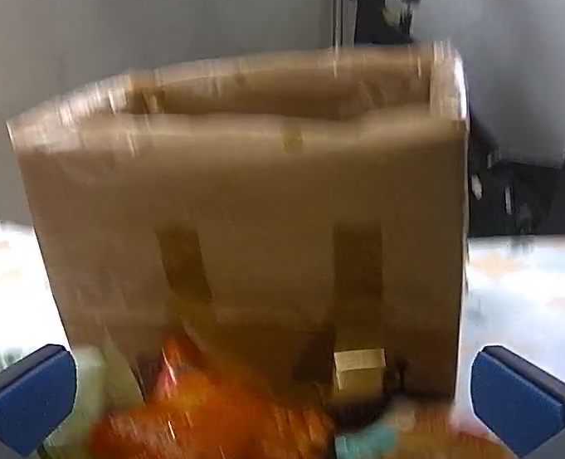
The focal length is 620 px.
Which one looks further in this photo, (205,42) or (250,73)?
(205,42)

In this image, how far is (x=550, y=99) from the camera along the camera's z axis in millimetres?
1330

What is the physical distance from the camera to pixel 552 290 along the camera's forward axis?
21.80 inches

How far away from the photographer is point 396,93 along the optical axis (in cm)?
50.4

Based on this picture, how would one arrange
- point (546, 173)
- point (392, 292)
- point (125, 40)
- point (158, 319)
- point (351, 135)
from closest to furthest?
point (351, 135) → point (392, 292) → point (158, 319) → point (546, 173) → point (125, 40)

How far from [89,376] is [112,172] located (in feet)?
0.455

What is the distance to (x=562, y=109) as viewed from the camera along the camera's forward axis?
4.294 feet

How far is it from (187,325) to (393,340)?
0.138 m

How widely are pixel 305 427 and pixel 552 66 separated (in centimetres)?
123.4

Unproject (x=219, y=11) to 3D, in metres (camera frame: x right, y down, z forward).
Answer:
(-0.161, -0.558, 1.516)

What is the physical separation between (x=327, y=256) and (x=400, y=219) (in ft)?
0.164

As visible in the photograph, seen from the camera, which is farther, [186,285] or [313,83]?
[313,83]

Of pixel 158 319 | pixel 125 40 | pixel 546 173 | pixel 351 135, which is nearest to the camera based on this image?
pixel 351 135

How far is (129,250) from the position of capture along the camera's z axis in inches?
16.00

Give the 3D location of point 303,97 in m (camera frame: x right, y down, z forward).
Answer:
(0.018, -0.114, 0.529)

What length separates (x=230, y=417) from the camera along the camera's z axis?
0.324m

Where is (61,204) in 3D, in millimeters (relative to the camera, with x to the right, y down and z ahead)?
(-151, -16, 407)

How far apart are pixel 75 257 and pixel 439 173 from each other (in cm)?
25.6

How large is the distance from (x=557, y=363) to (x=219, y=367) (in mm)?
271

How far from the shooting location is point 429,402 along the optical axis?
405mm

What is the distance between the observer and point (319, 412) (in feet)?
1.137

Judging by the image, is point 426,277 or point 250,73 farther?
point 250,73

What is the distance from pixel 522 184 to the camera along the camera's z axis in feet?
3.825
